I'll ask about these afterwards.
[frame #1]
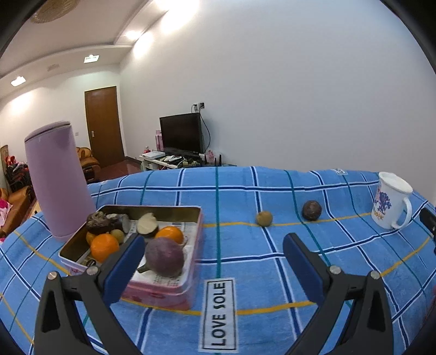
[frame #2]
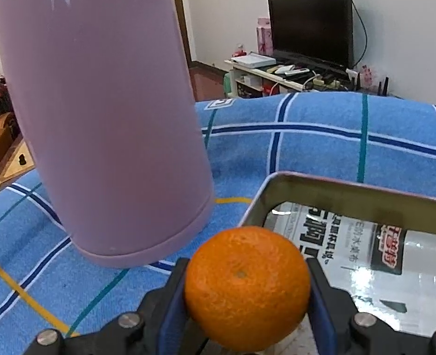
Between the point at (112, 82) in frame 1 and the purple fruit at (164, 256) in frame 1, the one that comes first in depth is the purple fruit at (164, 256) in frame 1.
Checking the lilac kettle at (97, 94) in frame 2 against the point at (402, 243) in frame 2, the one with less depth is the lilac kettle at (97, 94) in frame 2.
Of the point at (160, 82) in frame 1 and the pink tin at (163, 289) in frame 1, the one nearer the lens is the pink tin at (163, 289) in frame 1.
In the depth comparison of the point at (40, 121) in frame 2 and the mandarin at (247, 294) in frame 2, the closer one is the mandarin at (247, 294) in frame 2.
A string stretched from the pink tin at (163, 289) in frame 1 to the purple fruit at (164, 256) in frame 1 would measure 4.5 centimetres.
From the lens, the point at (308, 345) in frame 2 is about 12.7 centimetres away.
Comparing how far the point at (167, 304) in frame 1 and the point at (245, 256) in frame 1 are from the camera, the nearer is the point at (167, 304) in frame 1.
